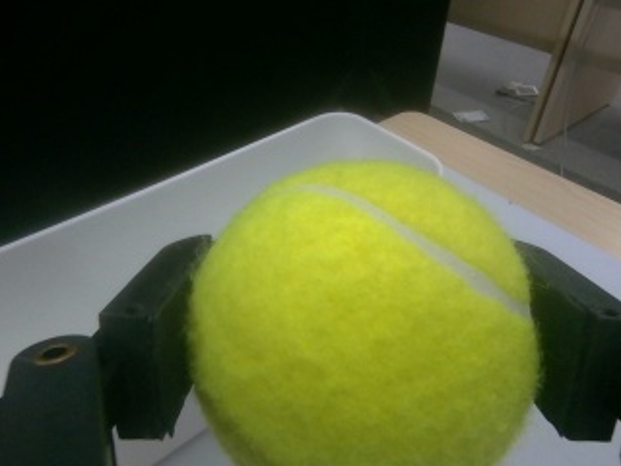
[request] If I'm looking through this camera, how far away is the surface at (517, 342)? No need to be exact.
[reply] Looking through the camera, the surface at (517, 342) is about 7 centimeters away.
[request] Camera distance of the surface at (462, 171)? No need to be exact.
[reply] The surface at (462, 171) appears at a camera distance of 43 centimeters.
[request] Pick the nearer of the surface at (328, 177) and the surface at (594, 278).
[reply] Of the surface at (328, 177) and the surface at (594, 278), the one in front from the camera's view is the surface at (328, 177).
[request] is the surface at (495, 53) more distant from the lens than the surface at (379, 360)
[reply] Yep
